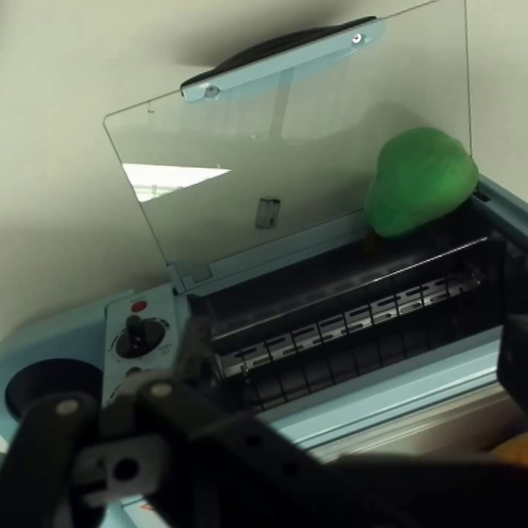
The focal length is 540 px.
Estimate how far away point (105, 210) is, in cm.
42.7
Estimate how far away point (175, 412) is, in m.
0.108
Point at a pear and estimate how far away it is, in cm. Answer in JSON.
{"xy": [422, 184], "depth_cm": 35.0}
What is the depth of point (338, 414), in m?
0.296
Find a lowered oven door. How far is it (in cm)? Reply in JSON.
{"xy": [305, 158], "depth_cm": 43.6}
